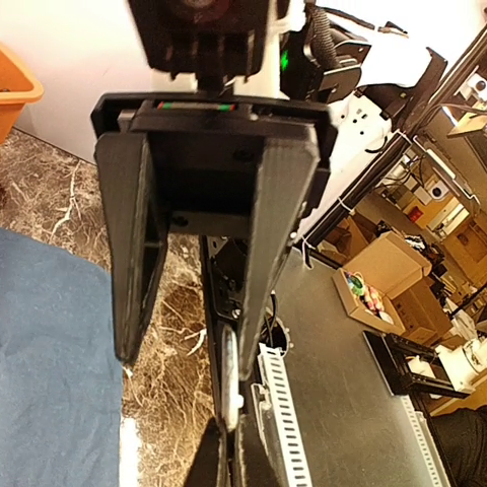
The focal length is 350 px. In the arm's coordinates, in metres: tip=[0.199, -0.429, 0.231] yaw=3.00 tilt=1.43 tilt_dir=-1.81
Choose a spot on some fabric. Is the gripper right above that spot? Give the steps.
Fabric: pixel (13, 369)
Spot straight below the gripper: below the image
Offset right in the image ≈ -0.080 m
Offset up in the image ≈ 0.100 m
Image right, in the arm's axes = (cos(yaw), sin(yaw)) = (cos(3.00), sin(3.00)) = (-0.990, 0.141)
Image up, in the arm's axes = (-sin(yaw), cos(yaw)) = (-0.141, -0.990)
Move = offset right * image right + offset up * image up = -0.080 * (-0.990, 0.141) + 0.100 * (-0.141, -0.990) = (0.065, -0.110) m
New position = tip + move = (0.199, -0.429) + (0.065, -0.110) = (0.264, -0.539) m
Distance to move = sqrt(0.065^2 + (-0.110)^2) = 0.128 m
Lined up (within 0.02 m)? 0.128 >= 0.02, so no
